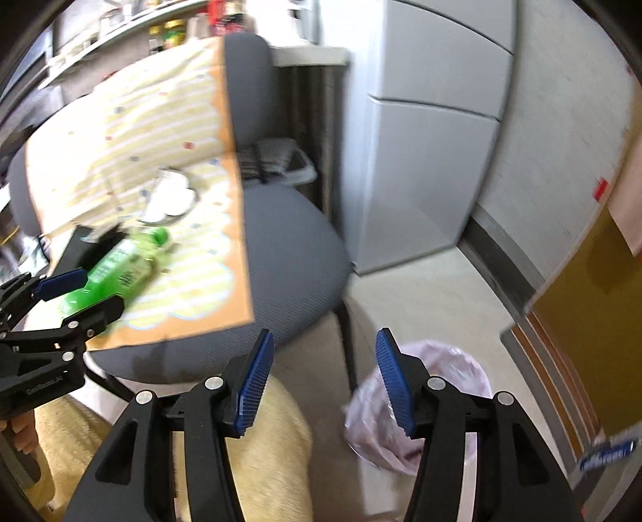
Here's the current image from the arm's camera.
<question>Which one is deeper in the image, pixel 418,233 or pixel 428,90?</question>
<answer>pixel 418,233</answer>
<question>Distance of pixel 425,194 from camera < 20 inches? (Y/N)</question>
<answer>N</answer>
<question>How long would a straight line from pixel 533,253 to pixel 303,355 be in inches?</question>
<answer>35.6 inches</answer>
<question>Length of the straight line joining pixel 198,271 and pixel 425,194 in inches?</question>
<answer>26.7 inches</answer>
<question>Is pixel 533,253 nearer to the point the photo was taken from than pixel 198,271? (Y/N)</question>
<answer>N</answer>
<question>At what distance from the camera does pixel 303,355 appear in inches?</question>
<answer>28.3 inches</answer>
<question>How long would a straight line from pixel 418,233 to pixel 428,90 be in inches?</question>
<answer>20.0 inches</answer>
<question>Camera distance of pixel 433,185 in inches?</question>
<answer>27.0 inches</answer>
